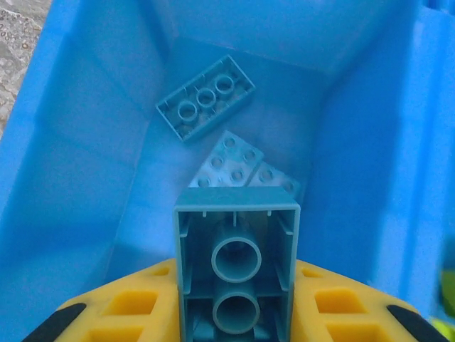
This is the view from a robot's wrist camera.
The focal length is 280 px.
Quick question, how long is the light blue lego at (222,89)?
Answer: 6.4 cm
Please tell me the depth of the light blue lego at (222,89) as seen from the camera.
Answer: 20.3 cm
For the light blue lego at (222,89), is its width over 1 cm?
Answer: yes
